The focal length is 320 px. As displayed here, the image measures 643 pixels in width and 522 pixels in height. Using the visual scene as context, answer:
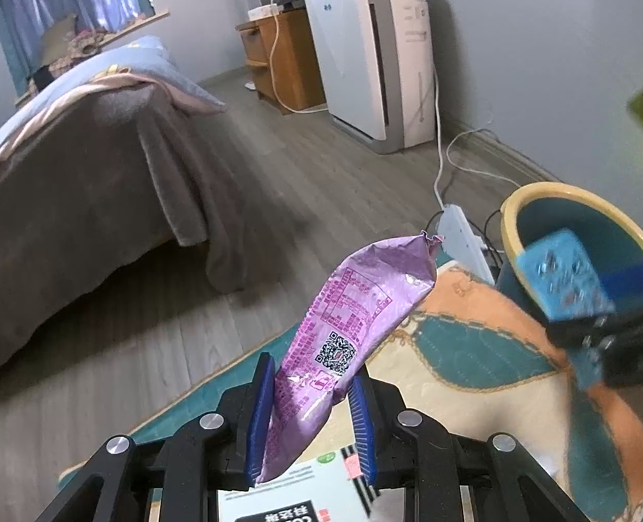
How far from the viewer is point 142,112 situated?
41.3cm

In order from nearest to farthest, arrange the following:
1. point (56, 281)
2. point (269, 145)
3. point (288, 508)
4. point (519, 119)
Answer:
point (288, 508)
point (56, 281)
point (519, 119)
point (269, 145)

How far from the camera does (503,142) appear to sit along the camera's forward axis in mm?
774

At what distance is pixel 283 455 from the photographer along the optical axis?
0.091 metres

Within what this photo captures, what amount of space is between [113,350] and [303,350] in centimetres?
69.4

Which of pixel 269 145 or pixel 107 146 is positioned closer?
pixel 107 146

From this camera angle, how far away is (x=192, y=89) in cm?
51.2

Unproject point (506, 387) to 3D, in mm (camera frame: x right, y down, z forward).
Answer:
(152, 99, 210)

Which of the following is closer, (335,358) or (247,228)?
(335,358)

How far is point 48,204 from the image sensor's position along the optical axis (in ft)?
1.388

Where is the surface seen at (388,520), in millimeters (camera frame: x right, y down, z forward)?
(44, 162, 147)

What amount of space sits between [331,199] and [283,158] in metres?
0.326

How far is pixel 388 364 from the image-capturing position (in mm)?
247

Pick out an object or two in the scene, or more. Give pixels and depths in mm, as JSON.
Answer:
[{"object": "teal bin", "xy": [564, 210], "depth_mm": 337}, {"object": "white air purifier", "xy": [369, 51], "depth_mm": 716}, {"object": "bed", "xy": [55, 189], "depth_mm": 420}, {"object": "white power strip", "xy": [461, 230], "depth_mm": 568}, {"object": "white medicine box", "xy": [297, 514], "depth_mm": 164}, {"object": "blue blister pack", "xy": [564, 276], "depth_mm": 155}]

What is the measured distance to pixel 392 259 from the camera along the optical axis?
10.6cm

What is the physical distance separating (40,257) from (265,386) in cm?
67.1

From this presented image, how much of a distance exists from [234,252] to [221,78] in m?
2.554

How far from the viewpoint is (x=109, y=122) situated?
0.406 meters
